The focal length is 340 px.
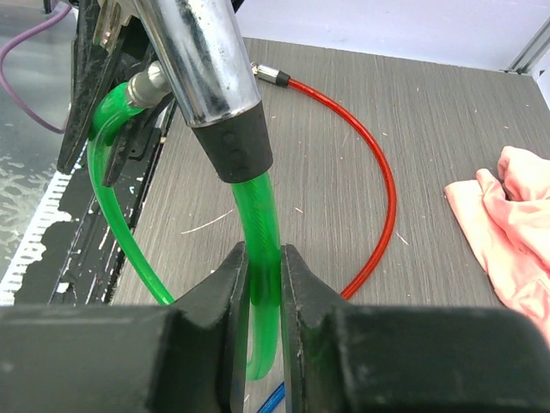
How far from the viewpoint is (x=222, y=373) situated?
6.2 cm

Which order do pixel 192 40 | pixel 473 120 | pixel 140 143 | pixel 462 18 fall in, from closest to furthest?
pixel 192 40
pixel 140 143
pixel 473 120
pixel 462 18

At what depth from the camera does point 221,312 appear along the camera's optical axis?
7.4 cm

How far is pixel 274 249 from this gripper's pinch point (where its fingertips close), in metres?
0.03

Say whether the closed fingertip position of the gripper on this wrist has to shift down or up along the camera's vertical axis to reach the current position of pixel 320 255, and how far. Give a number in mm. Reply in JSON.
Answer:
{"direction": "down", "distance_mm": 44}

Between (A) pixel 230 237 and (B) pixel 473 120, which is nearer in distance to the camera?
(A) pixel 230 237

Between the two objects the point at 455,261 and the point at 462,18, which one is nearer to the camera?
the point at 455,261

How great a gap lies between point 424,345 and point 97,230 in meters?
0.49

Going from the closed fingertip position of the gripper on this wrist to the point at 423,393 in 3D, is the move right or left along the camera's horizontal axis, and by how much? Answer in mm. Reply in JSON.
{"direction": "right", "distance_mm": 16}

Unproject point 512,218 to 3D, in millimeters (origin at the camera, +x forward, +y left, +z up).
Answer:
(450, -326, -10)

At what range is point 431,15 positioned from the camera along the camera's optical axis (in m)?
0.68

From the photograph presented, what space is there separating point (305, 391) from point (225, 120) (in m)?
0.07

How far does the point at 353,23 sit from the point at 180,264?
608 mm

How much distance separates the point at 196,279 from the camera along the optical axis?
432mm

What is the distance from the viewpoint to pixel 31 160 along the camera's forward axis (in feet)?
1.63

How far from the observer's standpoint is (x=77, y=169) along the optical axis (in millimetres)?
495

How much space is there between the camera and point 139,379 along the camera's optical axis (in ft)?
0.10

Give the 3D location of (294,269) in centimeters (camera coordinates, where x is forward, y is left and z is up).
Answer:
(11.0, -0.8, -1.9)

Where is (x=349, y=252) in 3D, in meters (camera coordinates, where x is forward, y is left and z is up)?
(0.469, -0.110, -0.058)

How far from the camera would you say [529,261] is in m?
0.44

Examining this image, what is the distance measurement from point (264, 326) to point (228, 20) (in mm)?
104

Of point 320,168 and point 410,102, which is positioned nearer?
point 320,168

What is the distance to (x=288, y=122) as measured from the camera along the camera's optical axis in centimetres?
58.4

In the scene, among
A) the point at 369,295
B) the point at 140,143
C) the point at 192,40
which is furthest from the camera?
the point at 140,143

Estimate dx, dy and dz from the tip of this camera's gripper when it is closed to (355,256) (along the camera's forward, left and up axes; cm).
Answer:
(31.7, -12.0, -4.6)

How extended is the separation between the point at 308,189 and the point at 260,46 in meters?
0.35

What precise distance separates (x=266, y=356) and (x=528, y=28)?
88.2 cm
